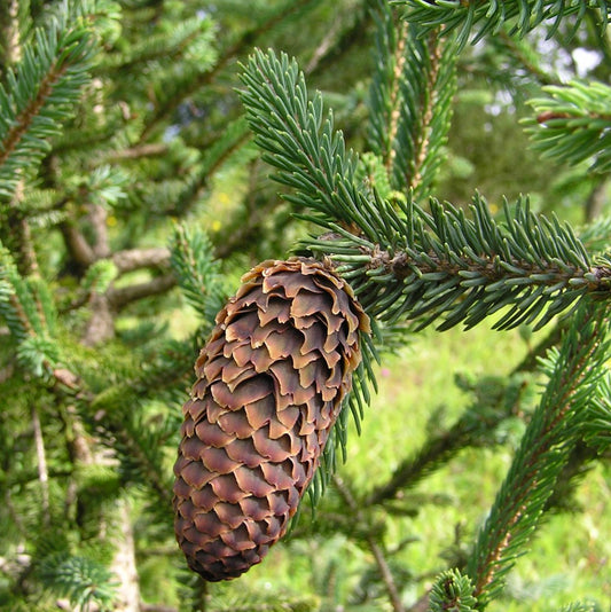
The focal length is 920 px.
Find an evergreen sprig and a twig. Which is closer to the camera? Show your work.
Evergreen sprig: pixel (541, 450), depth ≈ 31.2 cm
Twig: pixel (41, 465), depth ≈ 41.7 cm
Comparison: 31.2 < 41.7
Closer: evergreen sprig
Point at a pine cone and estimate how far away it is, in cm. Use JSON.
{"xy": [261, 413], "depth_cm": 24.7}
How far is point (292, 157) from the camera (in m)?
0.273
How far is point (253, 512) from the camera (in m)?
0.245
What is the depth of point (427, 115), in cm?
34.5
